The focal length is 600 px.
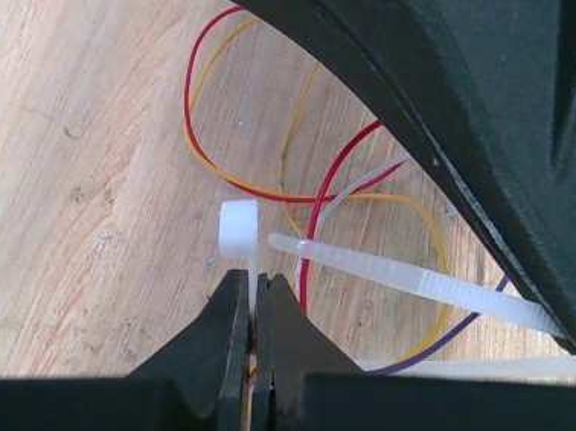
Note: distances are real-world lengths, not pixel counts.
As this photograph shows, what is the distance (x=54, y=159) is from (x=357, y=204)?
0.565 feet

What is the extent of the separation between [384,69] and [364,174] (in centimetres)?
14.6

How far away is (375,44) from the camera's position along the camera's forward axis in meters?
0.09

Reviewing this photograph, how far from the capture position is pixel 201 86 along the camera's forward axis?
29.8 cm

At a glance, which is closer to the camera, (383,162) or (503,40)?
(503,40)

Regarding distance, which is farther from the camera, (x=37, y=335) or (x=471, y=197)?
(x=37, y=335)

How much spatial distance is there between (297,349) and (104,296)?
0.19 metres

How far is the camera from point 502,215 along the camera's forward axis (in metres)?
0.10

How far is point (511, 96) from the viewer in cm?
9.4

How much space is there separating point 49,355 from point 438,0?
9.15 inches

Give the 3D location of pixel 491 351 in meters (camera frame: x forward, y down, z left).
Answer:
(0.199, 0.045, -0.067)

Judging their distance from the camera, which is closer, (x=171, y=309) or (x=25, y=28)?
(x=171, y=309)

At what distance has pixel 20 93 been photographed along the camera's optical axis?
0.35m

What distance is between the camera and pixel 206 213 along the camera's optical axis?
0.26 meters

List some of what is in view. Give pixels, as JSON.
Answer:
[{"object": "zip tie", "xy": [419, 282]}, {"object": "wires", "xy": [217, 165]}]

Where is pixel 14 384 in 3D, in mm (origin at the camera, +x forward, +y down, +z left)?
(33, 10, 16)

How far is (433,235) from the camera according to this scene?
223mm

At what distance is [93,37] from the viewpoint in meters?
0.35
